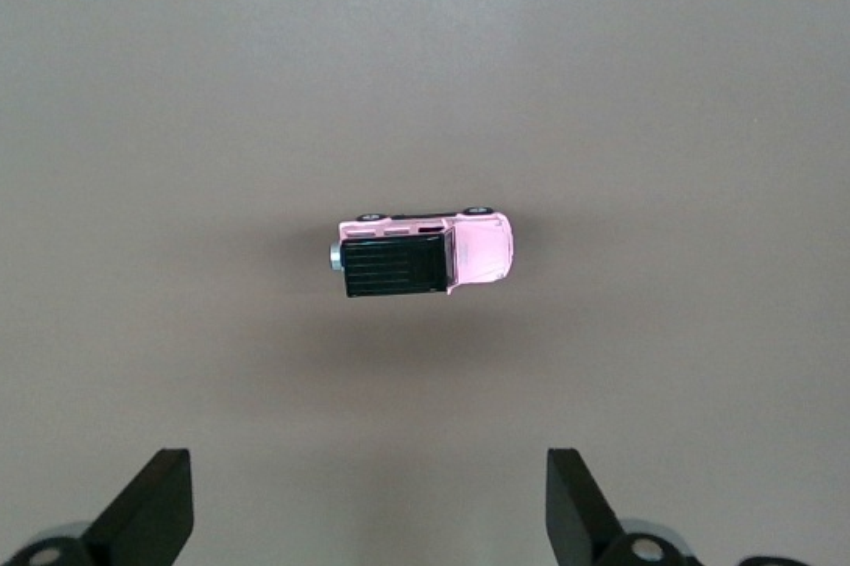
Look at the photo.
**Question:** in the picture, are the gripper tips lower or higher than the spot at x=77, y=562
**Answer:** higher

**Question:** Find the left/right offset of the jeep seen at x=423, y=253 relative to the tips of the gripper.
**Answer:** right 0.020m

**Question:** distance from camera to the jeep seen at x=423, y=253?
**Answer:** 0.409m

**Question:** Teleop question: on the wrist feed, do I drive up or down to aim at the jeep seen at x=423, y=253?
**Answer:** up

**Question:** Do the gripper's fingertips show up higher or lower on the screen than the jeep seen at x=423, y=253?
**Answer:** lower

